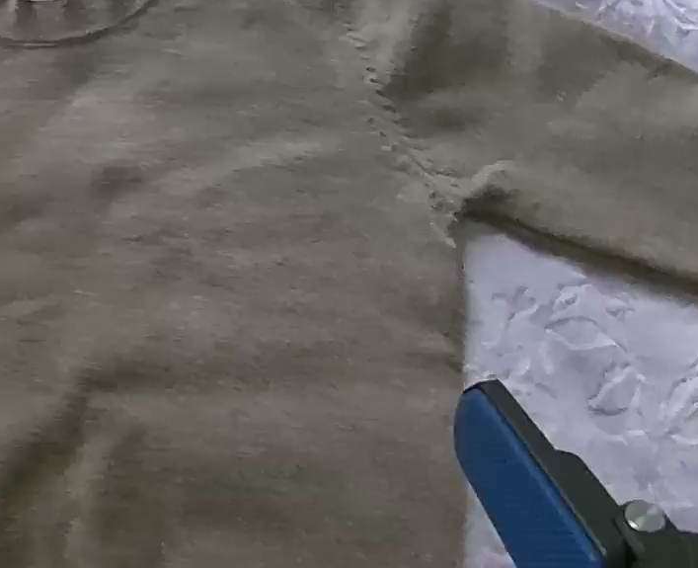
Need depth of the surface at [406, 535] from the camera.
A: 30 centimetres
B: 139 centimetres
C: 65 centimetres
A
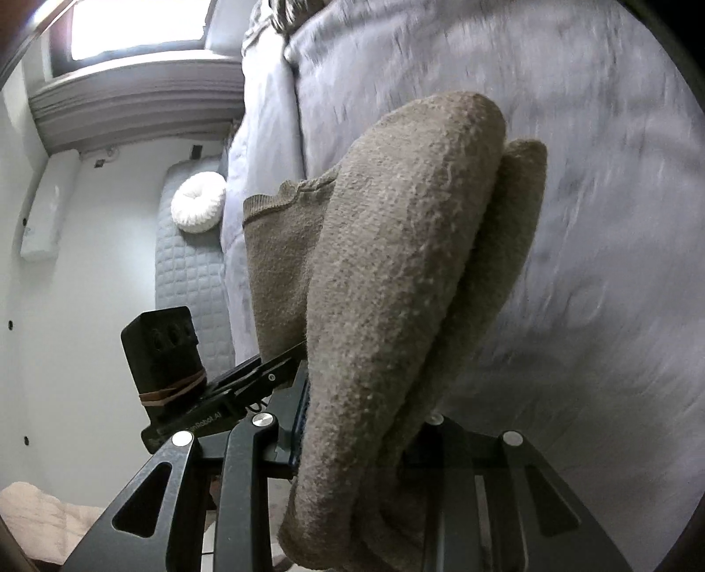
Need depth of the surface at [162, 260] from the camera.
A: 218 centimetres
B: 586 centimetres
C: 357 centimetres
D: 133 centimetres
D
